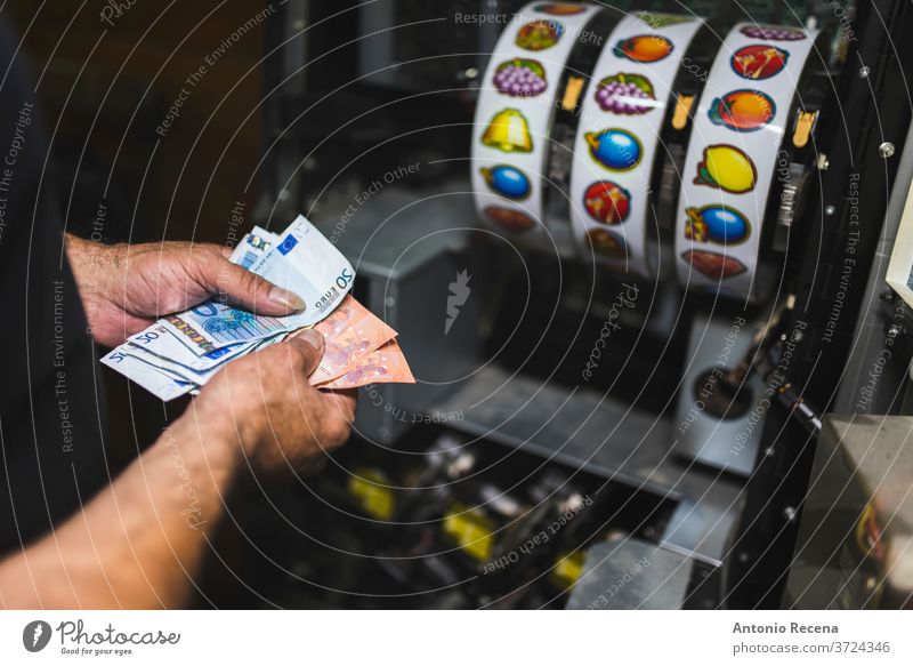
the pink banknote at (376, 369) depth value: 831 millimeters
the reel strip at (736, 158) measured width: 59 millimeters
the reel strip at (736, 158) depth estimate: 841 millimeters
